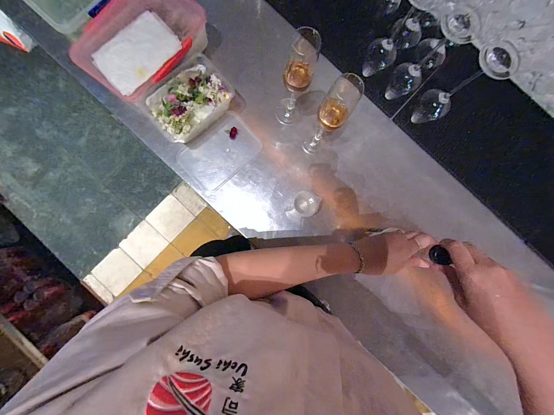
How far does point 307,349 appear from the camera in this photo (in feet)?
0.767

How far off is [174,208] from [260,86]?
92.0 centimetres

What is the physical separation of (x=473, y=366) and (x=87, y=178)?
67.04 inches

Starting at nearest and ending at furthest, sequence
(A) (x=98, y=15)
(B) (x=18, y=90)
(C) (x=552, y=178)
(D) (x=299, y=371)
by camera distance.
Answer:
(D) (x=299, y=371) < (A) (x=98, y=15) < (C) (x=552, y=178) < (B) (x=18, y=90)

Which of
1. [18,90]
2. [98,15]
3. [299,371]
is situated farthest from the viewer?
[18,90]

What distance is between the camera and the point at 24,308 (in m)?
1.065

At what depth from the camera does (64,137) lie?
126.9cm

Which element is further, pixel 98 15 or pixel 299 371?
pixel 98 15

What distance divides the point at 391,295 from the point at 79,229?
4.819 feet

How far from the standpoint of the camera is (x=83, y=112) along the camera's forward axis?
126.7cm

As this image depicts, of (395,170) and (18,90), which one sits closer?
(395,170)

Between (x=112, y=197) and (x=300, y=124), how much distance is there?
46.26 inches

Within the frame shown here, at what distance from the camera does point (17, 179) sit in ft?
4.059

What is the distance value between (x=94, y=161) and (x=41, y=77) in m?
0.504

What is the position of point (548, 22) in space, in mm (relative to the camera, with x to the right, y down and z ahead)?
(577, -394, 505)

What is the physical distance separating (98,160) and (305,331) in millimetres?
1468

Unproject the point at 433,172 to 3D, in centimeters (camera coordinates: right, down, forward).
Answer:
(39.4, -8.8, 59.7)

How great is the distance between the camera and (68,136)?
127.0 cm

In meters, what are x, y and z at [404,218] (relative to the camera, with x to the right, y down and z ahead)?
(0.309, 0.026, 0.576)

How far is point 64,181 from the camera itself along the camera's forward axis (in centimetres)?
125.3

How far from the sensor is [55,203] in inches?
49.14

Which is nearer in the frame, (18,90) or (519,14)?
(519,14)

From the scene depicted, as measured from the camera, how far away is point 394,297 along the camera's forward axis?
55.6cm
